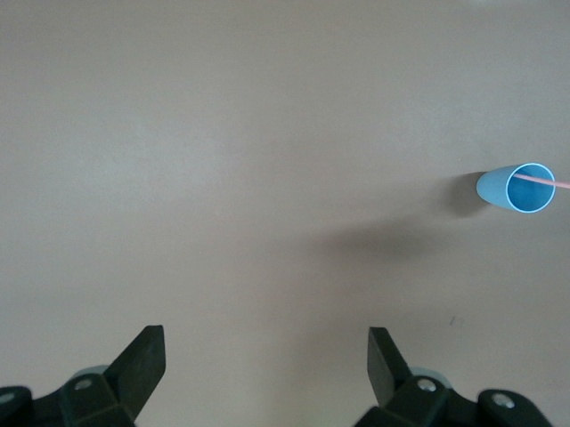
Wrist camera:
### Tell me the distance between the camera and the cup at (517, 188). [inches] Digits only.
23.8

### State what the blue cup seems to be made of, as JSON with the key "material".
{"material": "plastic"}

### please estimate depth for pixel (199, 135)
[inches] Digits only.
24.0

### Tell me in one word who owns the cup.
Unknown

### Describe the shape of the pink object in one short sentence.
It is long, thin and straight, like a stick.

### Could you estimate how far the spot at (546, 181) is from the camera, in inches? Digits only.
20.8

